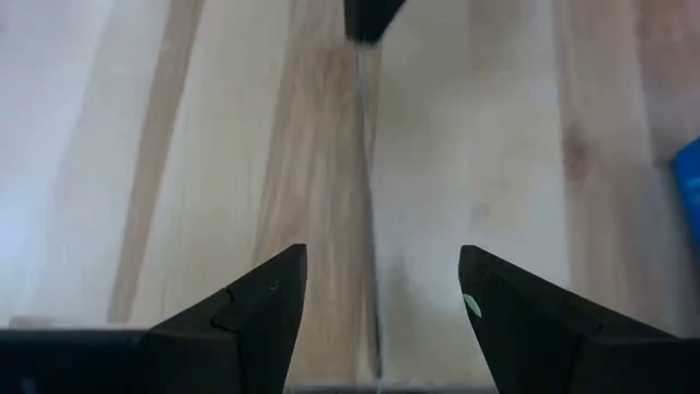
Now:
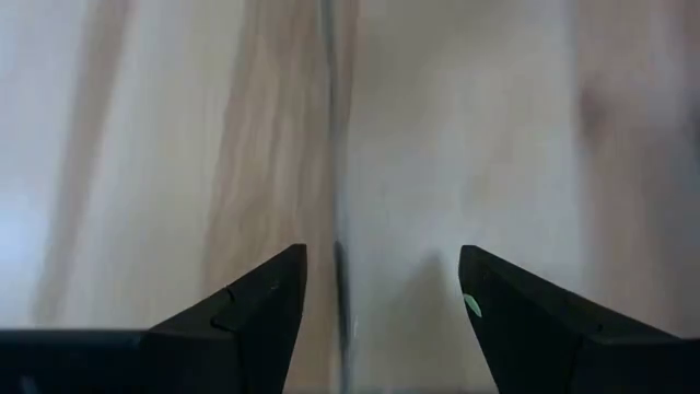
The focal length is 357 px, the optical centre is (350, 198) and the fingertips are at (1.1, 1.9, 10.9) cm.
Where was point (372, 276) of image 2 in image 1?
[394, 284]
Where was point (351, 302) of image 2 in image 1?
[377, 307]
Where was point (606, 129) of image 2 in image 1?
[588, 166]
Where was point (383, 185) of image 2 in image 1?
[402, 206]
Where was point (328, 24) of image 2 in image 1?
[355, 73]
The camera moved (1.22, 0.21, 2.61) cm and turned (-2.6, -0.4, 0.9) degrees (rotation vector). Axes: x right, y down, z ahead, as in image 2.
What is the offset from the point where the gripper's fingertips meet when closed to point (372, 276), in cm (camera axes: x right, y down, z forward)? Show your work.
In image 1: (394, 284)
Lens distortion: small
Corrected for the turn = (394, 284) rotated by (2.6, 0.4, -0.9) degrees = (397, 266)
Disparity in x = 397 - 372 = 25 px
Pixels from centre = 397 - 350 = 47 px
Depth = (focal length * move right - pixels from centre * move ahead) / disparity = (357 * 1.22 - 47 * 2.61) / 25 = (435.54 - 122.67) / 25 = 312.87 / 25 = 12.5 cm
Right of the camera = (x - centre x) * depth / focal length = (372 - 350) * 12.5 / 357 = 0.8 cm
Down from the camera = (y - centre y) * depth / focal length = (276 - 198) * 12.5 / 357 = 2.7 cm
Offset = (right, down, depth) - fingertips = (0.8, 2.7, 12.5) - (1.1, 1.9, 10.9) = (-0.3, 0.8, 1.6) cm
Is that point where the fingertips would close? maybe
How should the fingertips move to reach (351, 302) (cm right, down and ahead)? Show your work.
In image 1: (377, 307)
Lens distortion: small
Corrected for the turn = (377, 307) rotated by (2.6, 0.4, -0.9) degrees = (381, 289)
Disparity in x = 381 - 351 = 30 px
Pixels from centre = 381 - 350 = 31 px
Depth = (focal length * move right - pixels from centre * move ahead) / disparity = (357 * 1.22 - 31 * 2.61) / 30 = (435.54 - 80.91) / 30 = 354.63 / 30 = 11.8 cm
Right of the camera = (x - centre x) * depth / focal length = (351 - 350) * 11.8 / 357 = 0.0 cm
Down from the camera = (y - centre y) * depth / focal length = (302 - 198) * 11.8 / 357 = 3.4 cm
Offset = (right, down, depth) - fingertips = (0.0, 3.4, 11.8) - (1.1, 1.9, 10.9) = (-1.1, 1.5, 0.9) cm
Is that point where the fingertips would close? no
